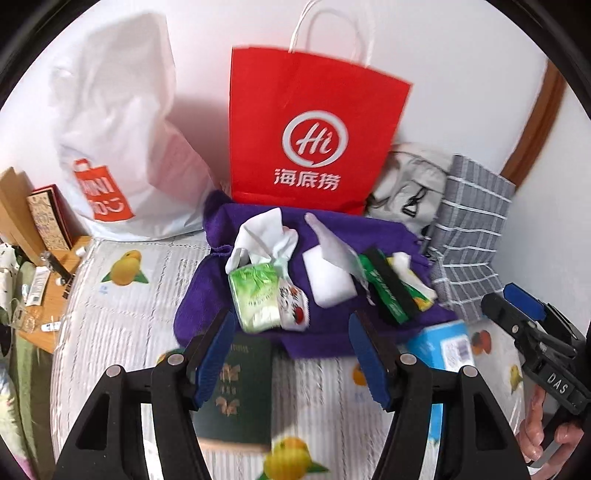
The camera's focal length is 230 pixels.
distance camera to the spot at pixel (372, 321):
11.7 inches.
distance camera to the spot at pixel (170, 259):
12.0 inches.
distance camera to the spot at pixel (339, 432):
8.2 inches.
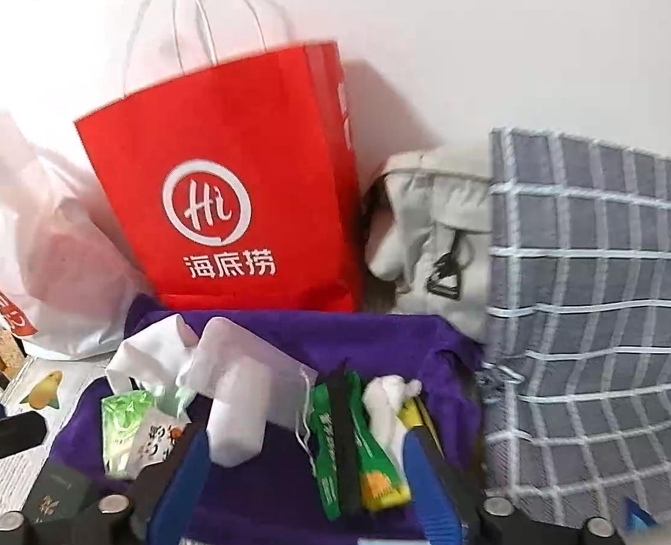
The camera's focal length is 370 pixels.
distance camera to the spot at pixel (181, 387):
12.3 inches.
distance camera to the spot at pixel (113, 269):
14.9 inches.
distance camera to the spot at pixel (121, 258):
15.6 inches.
